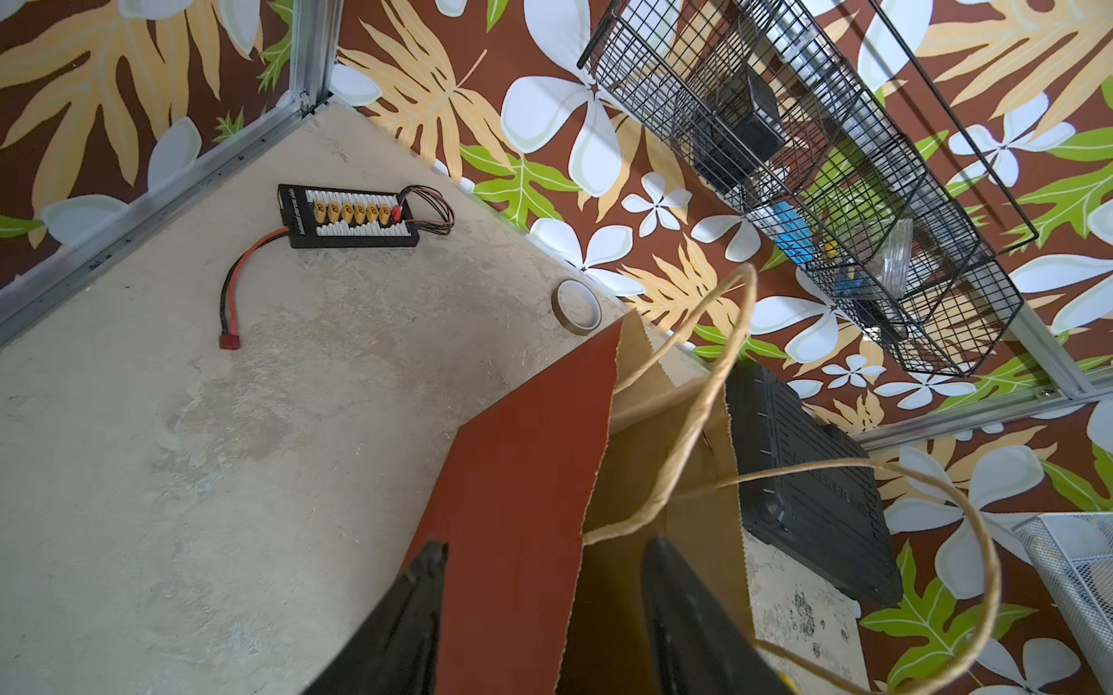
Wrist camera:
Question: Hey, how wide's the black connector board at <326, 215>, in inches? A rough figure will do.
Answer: 3 in

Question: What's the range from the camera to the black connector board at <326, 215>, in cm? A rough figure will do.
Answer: 44 cm

